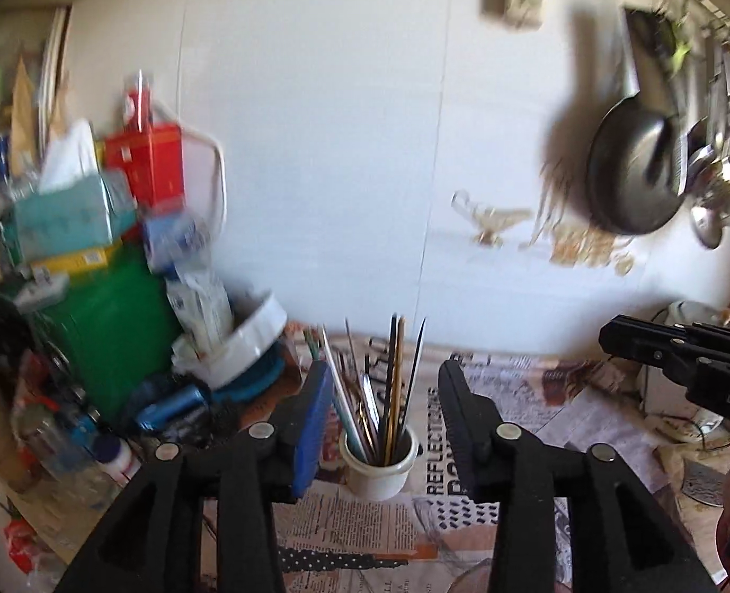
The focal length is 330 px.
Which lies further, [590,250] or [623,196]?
[590,250]

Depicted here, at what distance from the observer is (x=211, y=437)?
0.40m

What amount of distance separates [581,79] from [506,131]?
0.16 meters

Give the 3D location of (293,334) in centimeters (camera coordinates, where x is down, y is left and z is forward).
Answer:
(6.2, 11.9, 52.9)

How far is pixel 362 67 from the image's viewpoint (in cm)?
37.7

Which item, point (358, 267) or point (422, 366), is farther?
point (422, 366)

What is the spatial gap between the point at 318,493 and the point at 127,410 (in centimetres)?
29.9

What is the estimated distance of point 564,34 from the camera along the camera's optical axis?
0.29 m

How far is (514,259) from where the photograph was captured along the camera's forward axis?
49.0cm

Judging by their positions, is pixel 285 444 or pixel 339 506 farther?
pixel 339 506

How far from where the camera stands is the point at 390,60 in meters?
0.37

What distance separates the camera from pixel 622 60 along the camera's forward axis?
0.928ft

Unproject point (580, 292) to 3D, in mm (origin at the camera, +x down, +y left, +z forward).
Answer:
(-5, -390, 498)

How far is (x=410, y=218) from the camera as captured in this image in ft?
1.58

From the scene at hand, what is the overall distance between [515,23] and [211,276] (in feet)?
1.93

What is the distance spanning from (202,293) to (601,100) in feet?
2.14

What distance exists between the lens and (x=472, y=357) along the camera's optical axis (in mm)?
550
